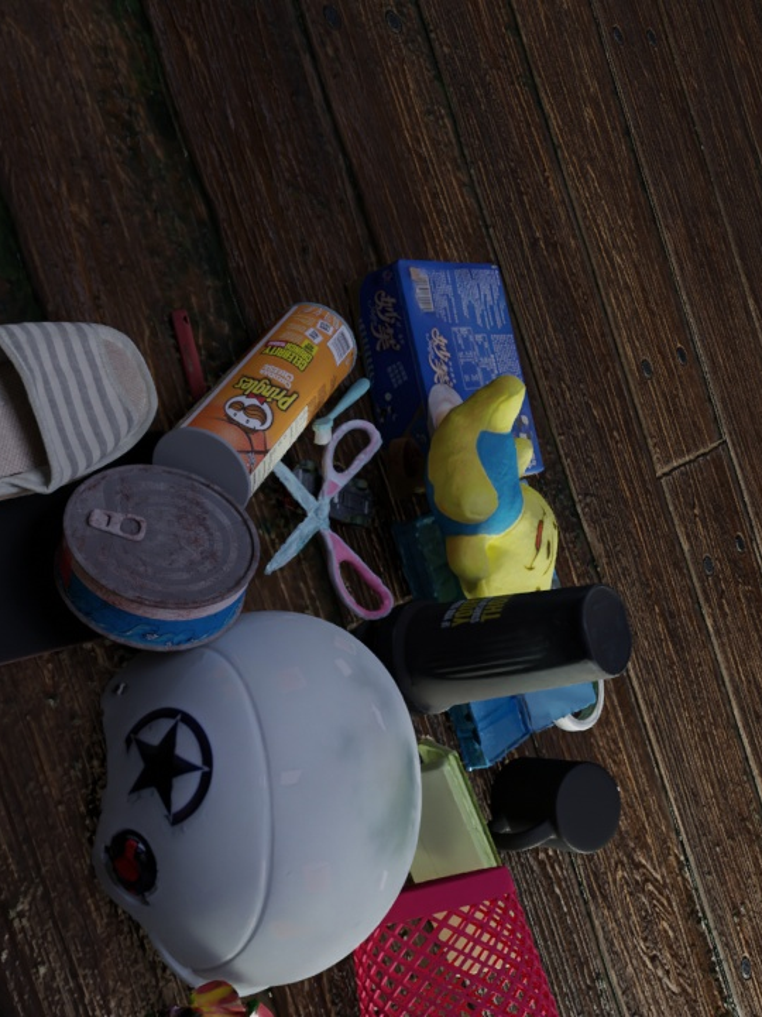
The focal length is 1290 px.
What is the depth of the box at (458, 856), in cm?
107.1
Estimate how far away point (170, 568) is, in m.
0.836
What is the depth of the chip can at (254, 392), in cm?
98.0
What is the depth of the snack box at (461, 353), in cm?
119.3
